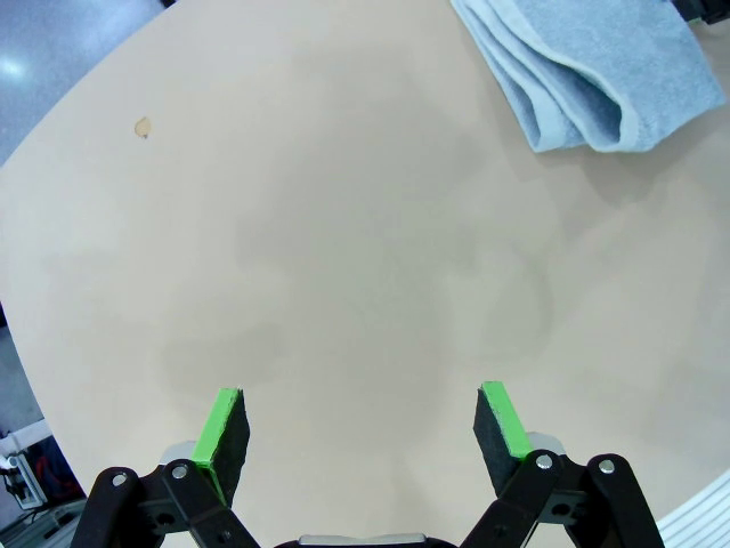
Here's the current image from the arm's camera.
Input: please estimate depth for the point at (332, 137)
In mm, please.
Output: Looks like 267 mm.
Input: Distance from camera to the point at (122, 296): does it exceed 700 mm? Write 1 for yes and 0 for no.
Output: 0
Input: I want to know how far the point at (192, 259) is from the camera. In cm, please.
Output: Close to 28.5 cm.
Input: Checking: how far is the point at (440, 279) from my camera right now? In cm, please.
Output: I'd say 26.4 cm.
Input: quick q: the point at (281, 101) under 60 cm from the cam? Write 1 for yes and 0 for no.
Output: 1
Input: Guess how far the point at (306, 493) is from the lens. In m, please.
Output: 0.285 m, roughly.
